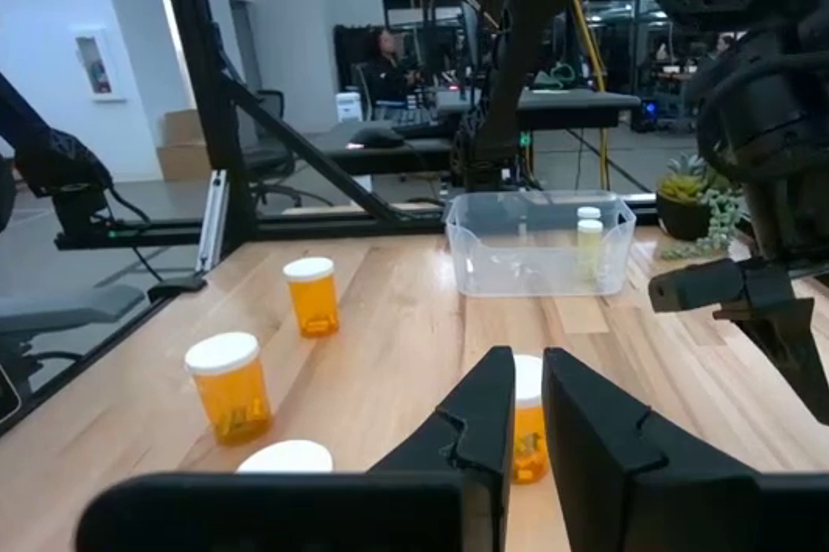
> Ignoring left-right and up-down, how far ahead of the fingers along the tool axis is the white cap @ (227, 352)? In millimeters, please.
197 millimeters
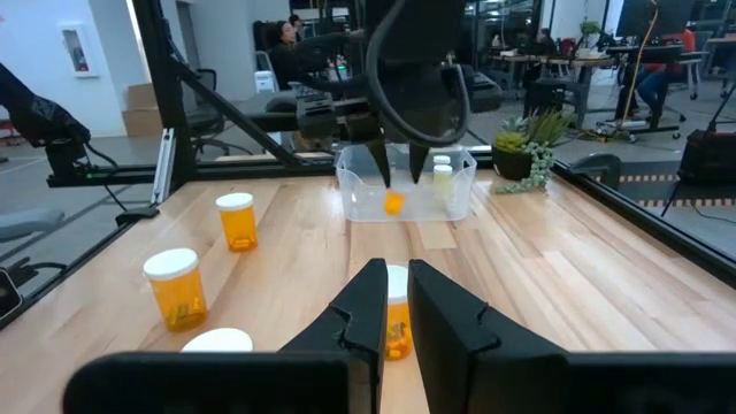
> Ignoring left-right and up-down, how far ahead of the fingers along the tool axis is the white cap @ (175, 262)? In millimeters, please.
197 millimeters
